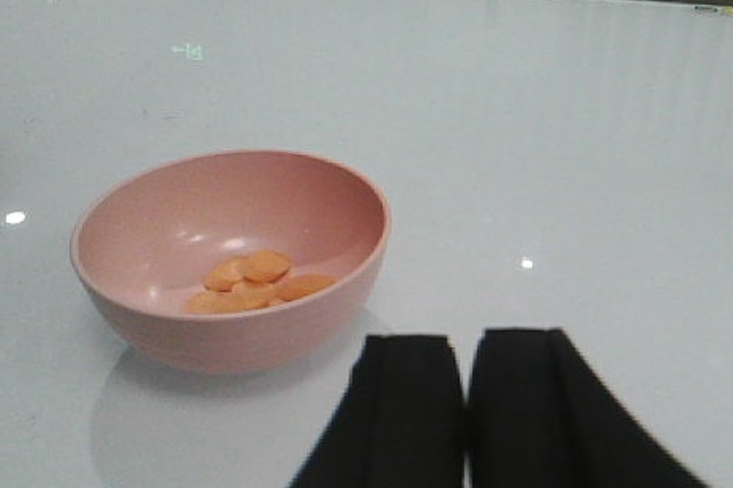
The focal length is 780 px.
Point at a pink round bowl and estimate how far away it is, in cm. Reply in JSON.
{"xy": [144, 250], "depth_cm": 37.0}
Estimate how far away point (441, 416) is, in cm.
9.6
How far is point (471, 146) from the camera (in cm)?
54.7
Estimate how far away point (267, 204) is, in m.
0.398
